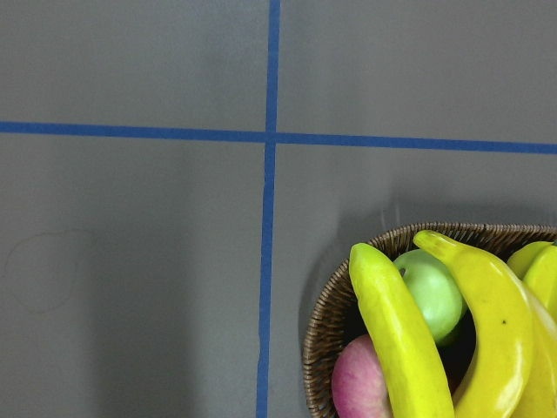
Camera-to-point (365,39) range, in cm? Just the number.
38.6
What is the distance between the camera and point (144,279), in cm? Just the number.
36.2
Point (261,401) — depth, in cm? Just the number.
36.6
I'm trying to figure out if point (3,255) or point (398,320) is closer to the camera. Which?
point (398,320)
Can you tell me whether point (356,357) or point (274,212) is closer to the camera?
point (356,357)
